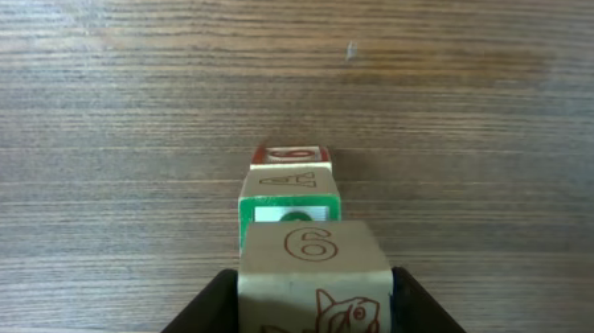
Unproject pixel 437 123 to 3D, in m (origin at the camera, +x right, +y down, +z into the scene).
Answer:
(0.061, -0.019, 0.182)

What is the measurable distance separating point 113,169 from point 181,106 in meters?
0.041

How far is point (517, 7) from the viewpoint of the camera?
0.170m

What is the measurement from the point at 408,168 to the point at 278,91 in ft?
0.215

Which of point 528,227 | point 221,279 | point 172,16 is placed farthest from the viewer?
point 528,227

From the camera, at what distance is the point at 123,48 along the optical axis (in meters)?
0.175

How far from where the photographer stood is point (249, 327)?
8.5 cm

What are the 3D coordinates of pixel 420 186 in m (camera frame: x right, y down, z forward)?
(0.055, 0.009, 0.190)

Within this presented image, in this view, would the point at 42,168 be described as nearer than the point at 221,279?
No

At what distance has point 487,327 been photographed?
208 mm

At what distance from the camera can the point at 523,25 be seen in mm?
172

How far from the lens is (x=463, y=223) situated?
0.194 metres

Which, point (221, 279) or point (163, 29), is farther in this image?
point (163, 29)

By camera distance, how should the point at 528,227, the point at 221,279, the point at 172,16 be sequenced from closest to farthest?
the point at 221,279 → the point at 172,16 → the point at 528,227

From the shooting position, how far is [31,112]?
182 millimetres

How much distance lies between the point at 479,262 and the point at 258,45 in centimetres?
14.0

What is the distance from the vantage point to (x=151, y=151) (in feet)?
0.610

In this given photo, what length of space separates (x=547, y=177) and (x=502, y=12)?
0.251ft

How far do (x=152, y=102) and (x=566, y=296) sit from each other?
212 millimetres

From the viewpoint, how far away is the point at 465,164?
7.37 inches

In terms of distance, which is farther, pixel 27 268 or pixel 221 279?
pixel 27 268

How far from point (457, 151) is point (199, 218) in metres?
0.117

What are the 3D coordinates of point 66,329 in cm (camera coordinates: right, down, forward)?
(-10.6, 7.5, 20.7)
